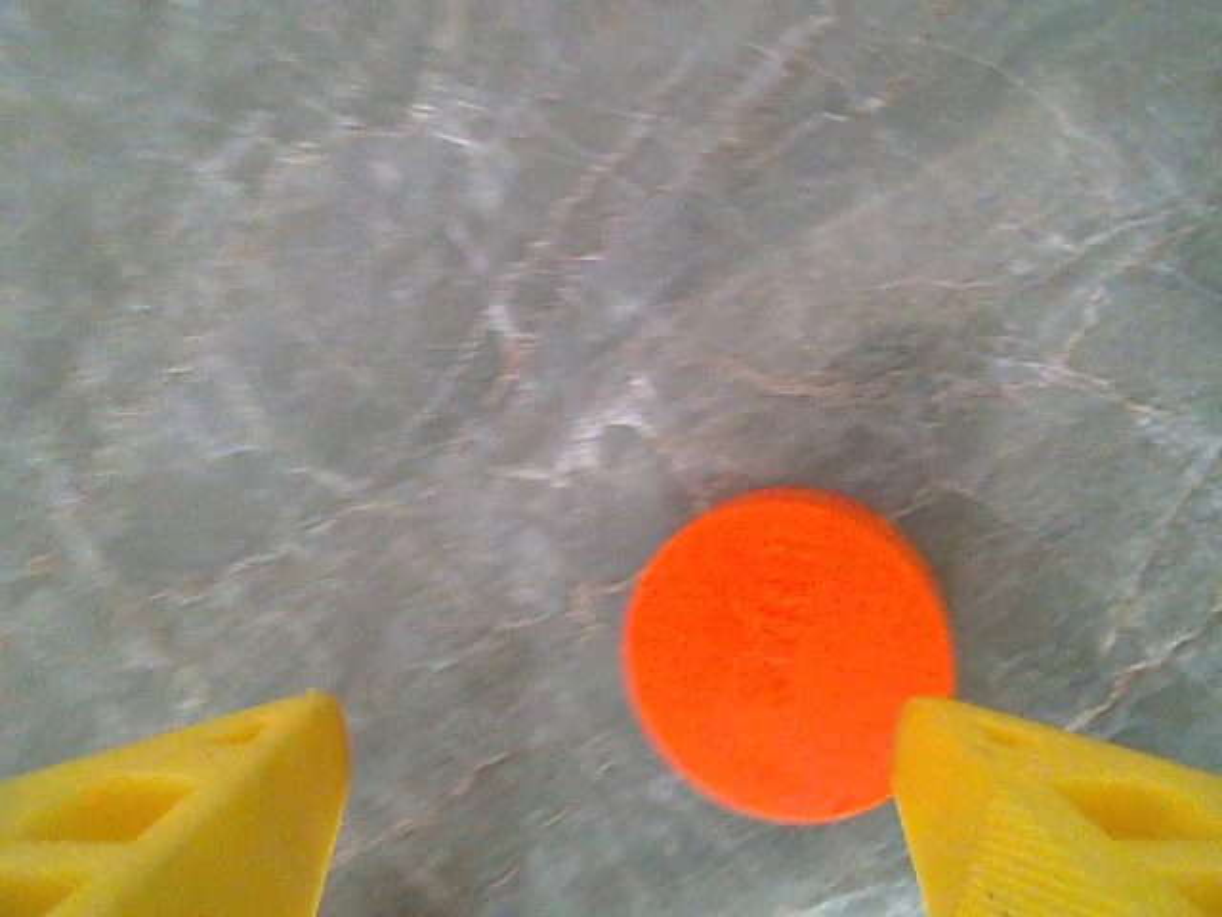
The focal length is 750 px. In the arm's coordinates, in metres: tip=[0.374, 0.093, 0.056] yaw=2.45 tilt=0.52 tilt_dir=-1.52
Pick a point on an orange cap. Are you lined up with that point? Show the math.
Orange cap: pixel (787, 619)
Where the gripper would land: (685, 657)
Gap right in the picture ≈ 0.016 m
Gap up in the picture ≈ 0.008 m
Picture right, in the arm's axes = (cos(yaw), sin(yaw)) = (cos(2.45), sin(2.45)) = (-0.770, 0.638)
Picture up, in the arm's axes = (-sin(yaw), cos(yaw)) = (-0.638, -0.770)
Move = gap right × picture right + gap up × picture up = 0.016 × (-0.770, 0.638) + 0.008 × (-0.638, -0.770) = (-0.017, 0.004) m
Target = tip + move = (0.374, 0.093) + (-0.017, 0.004) = (0.357, 0.097) m
Distance to move = √((-0.017)² + 0.004²) = 0.017 m
Lined up (within 0.02 m)? 0.017 < 0.02, so yes
